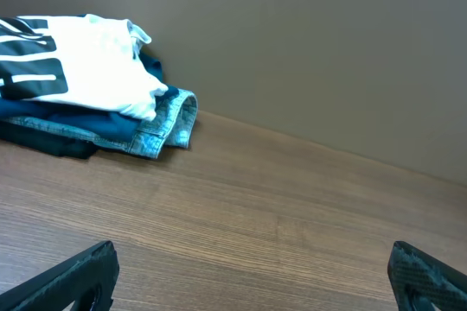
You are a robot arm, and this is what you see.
The forward distance from the fingertips along the gripper's axis to the T-shirt at column 61, row 60 is 11.9 inches.
The forward distance from the fingertips along the gripper's axis to the blue garment at column 113, row 125 is 10.7 inches.
With respect to the gripper tips, the lateral displacement of the T-shirt at column 61, row 60 is 9.8 inches to the left.
From the hand's current position, the blue garment at column 113, row 125 is to the left.
The up/down move of the end effector in its own frame that lines it up with the T-shirt at column 61, row 60 is 1.0 inches up.
